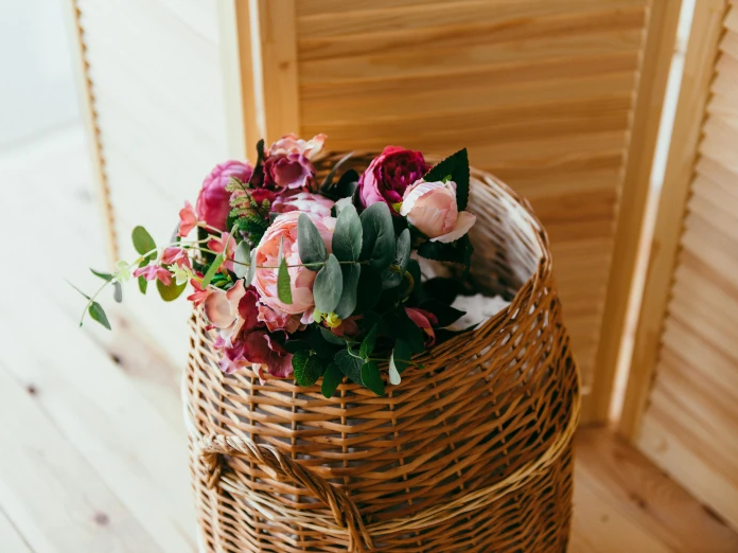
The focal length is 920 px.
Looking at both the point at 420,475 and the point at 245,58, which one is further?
the point at 245,58

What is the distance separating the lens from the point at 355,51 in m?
1.09

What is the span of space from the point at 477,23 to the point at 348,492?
0.58 meters

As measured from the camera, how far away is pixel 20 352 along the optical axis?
5.34ft

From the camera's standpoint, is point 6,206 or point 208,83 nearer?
point 208,83

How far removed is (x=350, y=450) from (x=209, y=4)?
1.86 feet

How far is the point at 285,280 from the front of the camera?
0.76 m

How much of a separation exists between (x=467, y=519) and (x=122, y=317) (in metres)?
0.99

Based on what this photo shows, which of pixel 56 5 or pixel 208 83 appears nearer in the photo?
pixel 208 83

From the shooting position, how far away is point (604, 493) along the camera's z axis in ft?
4.59

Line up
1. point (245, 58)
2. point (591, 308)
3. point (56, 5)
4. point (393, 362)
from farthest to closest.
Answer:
1. point (56, 5)
2. point (591, 308)
3. point (245, 58)
4. point (393, 362)

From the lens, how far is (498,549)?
0.97 meters

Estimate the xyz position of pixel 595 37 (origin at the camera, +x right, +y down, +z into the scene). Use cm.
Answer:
(28, -30, 115)

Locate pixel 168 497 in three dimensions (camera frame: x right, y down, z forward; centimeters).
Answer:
(-30, 33, 139)

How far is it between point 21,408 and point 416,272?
0.92 metres

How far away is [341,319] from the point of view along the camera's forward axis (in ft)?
2.68

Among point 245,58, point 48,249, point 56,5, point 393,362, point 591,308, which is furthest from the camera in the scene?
point 56,5

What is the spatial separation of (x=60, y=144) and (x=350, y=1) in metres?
1.33

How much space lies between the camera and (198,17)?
113 centimetres

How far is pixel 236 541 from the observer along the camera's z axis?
97 centimetres

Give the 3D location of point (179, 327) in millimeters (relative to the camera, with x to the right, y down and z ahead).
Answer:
(-311, 84, 1507)

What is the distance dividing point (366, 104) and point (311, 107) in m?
0.07

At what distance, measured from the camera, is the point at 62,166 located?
210 cm
